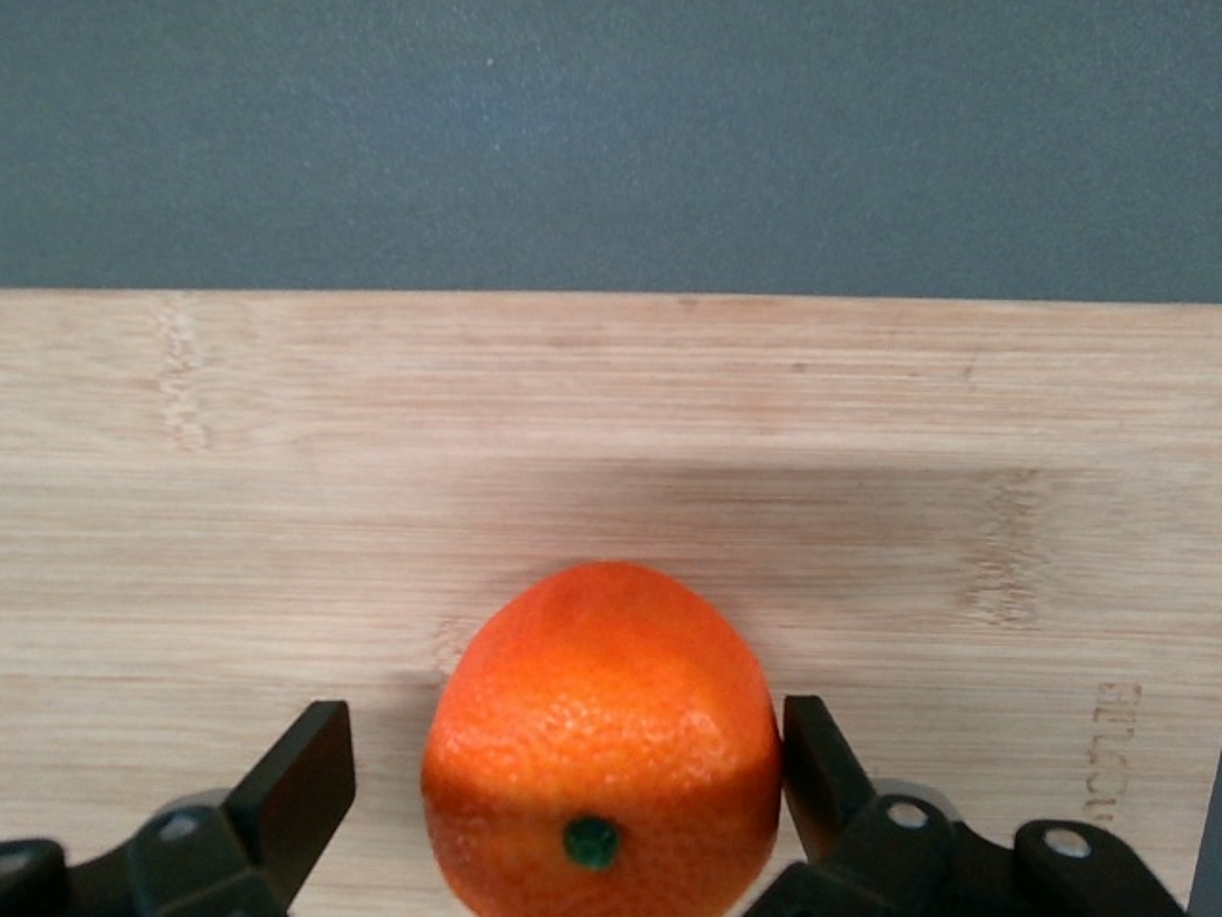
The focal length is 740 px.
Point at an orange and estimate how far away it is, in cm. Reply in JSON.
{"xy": [600, 774], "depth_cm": 11.7}
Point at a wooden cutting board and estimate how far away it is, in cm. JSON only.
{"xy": [273, 497], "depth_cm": 16.7}
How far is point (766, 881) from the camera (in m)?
0.178
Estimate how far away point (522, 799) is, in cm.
11.9
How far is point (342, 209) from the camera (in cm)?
16.4
